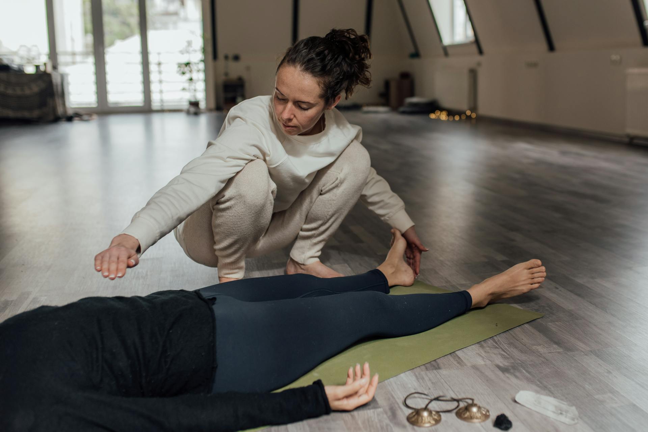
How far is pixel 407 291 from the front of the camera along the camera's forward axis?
71.5 inches

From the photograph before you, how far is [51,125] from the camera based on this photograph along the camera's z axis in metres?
7.49

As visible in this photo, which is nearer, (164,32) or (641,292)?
(641,292)

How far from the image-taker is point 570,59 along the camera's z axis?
238 inches

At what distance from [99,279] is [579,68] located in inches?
208

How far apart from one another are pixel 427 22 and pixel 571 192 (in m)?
6.48

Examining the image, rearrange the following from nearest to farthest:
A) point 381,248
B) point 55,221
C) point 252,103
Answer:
point 252,103 < point 381,248 < point 55,221

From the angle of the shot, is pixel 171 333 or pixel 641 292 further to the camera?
pixel 641 292

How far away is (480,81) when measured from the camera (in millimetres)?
8125

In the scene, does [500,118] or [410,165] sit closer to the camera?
[410,165]

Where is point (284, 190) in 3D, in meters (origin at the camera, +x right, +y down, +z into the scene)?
(-0.11, -0.07, 1.76)

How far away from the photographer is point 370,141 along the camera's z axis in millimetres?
5738

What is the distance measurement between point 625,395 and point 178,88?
9438 mm

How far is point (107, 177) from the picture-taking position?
3.92 m

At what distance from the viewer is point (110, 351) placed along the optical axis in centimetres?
100

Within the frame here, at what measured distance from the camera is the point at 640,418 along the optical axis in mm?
1143

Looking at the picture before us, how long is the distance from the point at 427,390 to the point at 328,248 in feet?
3.73

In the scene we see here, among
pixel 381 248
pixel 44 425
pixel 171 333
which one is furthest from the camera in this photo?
pixel 381 248

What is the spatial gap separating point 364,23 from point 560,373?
9.67 m

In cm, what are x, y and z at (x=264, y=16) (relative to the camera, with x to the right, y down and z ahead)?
(-94, -315, 985)

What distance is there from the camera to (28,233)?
2576 mm

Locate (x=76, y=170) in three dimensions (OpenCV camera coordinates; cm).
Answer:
(-167, -31, 422)

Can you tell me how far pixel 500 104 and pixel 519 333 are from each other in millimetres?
6487
